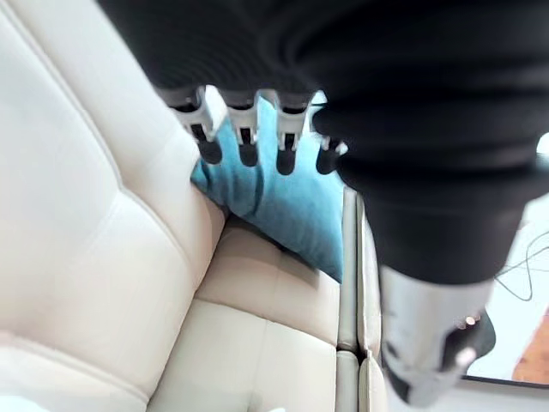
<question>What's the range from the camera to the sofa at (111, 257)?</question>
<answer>I'd estimate 30.8 cm.</answer>
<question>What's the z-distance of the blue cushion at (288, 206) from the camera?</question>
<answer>I'd say 50.4 cm.</answer>
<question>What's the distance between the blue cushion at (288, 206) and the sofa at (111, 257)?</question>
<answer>Approximately 29.8 cm.</answer>
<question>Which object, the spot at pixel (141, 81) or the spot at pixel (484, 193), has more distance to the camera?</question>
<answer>The spot at pixel (141, 81) sits farther back.</answer>
